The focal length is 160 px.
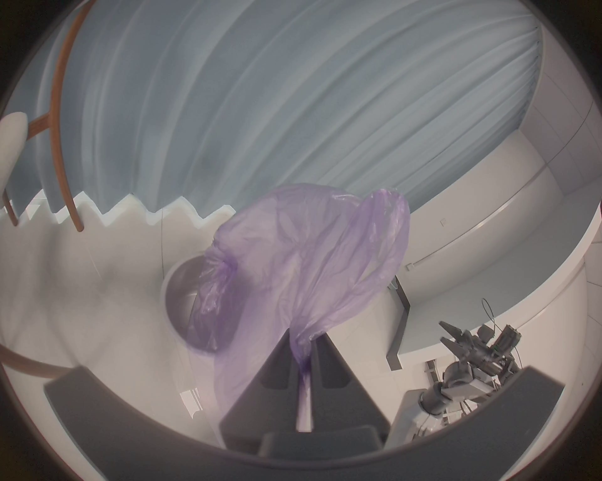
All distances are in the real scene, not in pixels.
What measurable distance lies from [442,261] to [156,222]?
7.879ft

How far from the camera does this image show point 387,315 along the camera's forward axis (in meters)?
1.315

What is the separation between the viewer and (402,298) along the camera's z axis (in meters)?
1.796

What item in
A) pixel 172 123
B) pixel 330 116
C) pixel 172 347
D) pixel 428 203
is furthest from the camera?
pixel 428 203

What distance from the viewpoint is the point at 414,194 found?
1.211m

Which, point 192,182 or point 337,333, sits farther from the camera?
point 337,333

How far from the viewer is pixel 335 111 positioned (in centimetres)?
42.1

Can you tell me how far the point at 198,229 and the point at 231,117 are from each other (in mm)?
449

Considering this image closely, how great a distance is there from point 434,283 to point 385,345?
1098mm

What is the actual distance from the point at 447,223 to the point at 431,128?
1364mm

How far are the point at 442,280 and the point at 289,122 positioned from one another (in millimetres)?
2144

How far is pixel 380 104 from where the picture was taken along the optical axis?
453mm

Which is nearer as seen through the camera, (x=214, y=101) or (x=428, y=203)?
(x=214, y=101)

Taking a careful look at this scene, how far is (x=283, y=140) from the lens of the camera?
0.504 metres

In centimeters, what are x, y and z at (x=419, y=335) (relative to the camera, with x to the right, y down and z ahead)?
(92.5, 74.3, 98.7)

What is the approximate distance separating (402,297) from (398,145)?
1.833 m

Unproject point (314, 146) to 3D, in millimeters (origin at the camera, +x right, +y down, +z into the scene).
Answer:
(44, -319, 498)

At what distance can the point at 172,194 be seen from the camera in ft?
1.602

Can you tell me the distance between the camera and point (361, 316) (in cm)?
103.0

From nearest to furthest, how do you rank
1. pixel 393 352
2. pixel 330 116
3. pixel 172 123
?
1. pixel 172 123
2. pixel 330 116
3. pixel 393 352

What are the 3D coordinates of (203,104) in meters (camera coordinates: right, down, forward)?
(-0.246, -0.345, 0.294)

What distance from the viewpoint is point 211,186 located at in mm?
470

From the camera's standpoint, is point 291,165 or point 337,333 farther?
point 337,333
